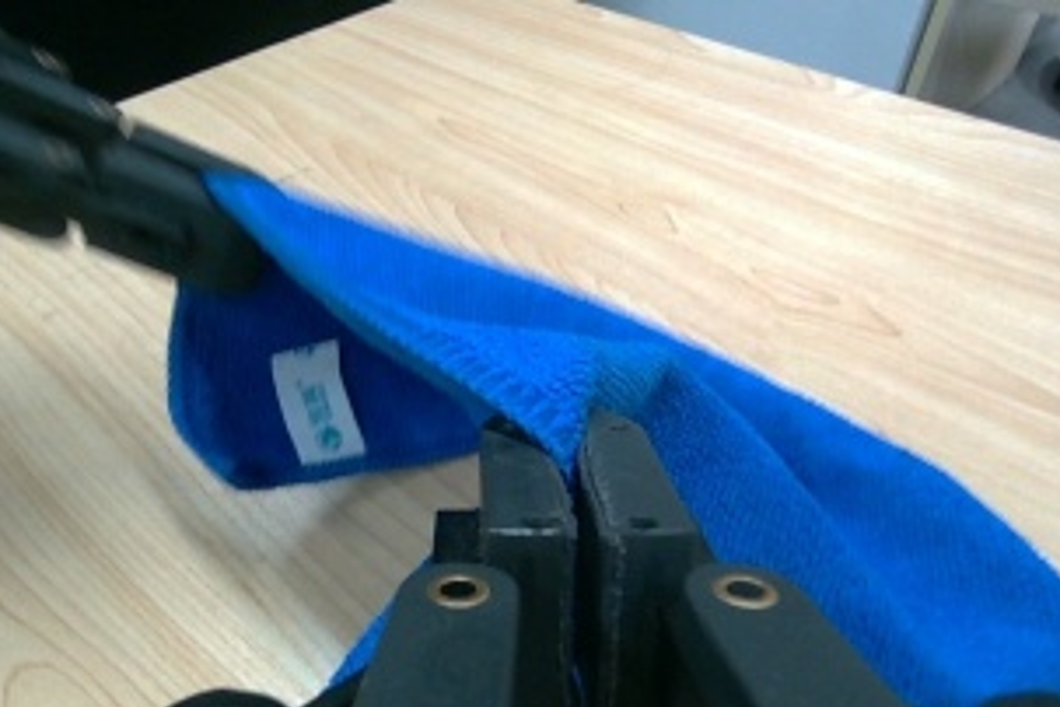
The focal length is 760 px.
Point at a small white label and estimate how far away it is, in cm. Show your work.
Pixel: (316, 411)
Edge pixels: (281, 415), (348, 397)
Size in pixels = √((348 − 281)² + (415 − 397)²) = 69 px
True size ≈ 2.0 cm
Distance = focal length × true size ÷ size in pixels = 760 × 2.0 ÷ 69 = 22.0 cm
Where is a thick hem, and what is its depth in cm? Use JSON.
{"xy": [571, 460], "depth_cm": 9.8}
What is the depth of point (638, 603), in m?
0.077
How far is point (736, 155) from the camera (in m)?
0.370
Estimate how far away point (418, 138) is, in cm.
39.5
